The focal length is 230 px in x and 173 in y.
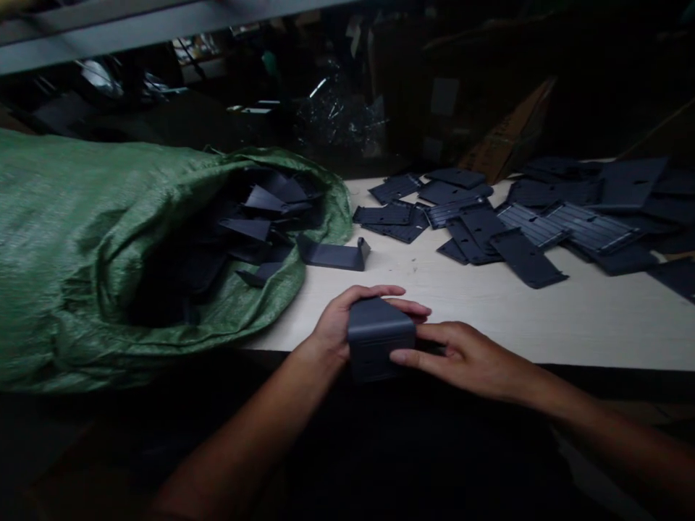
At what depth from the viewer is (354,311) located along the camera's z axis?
0.883 ft

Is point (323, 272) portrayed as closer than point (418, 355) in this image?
No

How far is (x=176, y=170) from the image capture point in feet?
1.316

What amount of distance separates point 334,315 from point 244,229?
0.287m

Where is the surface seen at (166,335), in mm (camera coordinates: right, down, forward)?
(-244, 134, 306)

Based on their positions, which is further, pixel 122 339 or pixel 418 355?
pixel 122 339

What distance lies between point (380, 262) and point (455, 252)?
0.154 meters

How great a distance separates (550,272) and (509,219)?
0.156 metres

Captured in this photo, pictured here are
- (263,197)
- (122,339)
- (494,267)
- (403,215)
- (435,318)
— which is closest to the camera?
(122,339)

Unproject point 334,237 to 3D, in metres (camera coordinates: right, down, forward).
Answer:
(-0.031, -0.072, 0.547)

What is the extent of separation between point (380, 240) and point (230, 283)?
1.171 feet

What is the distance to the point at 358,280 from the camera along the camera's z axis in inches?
18.68

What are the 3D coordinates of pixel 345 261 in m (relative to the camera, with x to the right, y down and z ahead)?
(-0.005, 0.003, 0.492)

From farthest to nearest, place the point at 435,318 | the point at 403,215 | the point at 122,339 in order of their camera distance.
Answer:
1. the point at 403,215
2. the point at 435,318
3. the point at 122,339

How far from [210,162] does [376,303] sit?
1.479 ft

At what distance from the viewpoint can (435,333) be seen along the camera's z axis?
250mm

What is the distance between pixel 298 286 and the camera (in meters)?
0.446

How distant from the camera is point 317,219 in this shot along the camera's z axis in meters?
0.584

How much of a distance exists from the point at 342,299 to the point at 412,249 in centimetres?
28.1

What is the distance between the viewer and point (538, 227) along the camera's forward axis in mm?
455

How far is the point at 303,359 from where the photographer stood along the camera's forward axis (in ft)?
0.861

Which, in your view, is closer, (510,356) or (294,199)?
(510,356)

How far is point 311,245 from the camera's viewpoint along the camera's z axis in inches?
19.67
